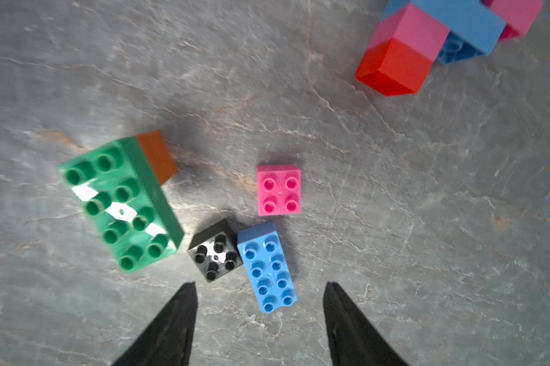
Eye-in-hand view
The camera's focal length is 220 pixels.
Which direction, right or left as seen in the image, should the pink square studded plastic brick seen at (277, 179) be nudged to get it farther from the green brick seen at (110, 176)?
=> right
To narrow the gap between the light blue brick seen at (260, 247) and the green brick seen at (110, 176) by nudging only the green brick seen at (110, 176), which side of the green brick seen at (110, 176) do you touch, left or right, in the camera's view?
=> left
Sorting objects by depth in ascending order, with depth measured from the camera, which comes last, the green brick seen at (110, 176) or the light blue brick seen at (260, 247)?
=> the light blue brick
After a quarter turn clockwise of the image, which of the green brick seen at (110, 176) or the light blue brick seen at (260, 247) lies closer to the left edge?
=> the light blue brick
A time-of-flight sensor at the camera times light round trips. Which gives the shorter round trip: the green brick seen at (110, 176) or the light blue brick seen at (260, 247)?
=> the green brick
